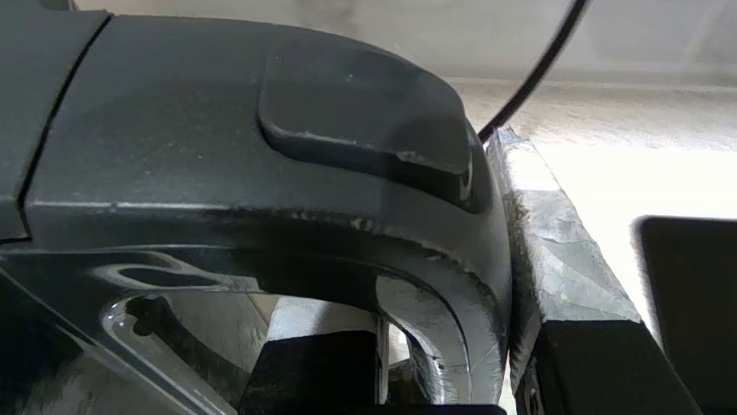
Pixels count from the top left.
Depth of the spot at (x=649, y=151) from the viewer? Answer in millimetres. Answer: about 333 millimetres
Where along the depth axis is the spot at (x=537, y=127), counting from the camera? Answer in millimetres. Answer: about 339 millimetres
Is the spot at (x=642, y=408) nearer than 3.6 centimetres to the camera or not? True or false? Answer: false
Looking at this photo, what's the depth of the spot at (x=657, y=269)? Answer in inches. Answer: about 11.6 inches
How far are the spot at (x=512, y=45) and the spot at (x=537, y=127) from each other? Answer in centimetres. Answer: about 6.3 centimetres
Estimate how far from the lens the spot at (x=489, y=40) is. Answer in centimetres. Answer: about 30.0 centimetres
